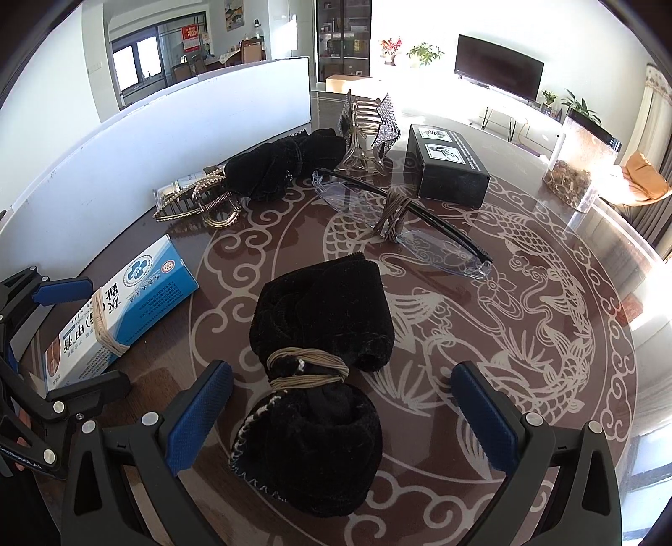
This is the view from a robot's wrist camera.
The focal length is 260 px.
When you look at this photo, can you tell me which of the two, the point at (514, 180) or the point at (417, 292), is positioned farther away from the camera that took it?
point at (514, 180)
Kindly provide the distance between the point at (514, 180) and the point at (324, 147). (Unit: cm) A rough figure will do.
23
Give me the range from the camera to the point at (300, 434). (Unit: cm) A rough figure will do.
7
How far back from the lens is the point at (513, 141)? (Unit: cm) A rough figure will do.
174
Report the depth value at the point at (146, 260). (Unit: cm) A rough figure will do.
12
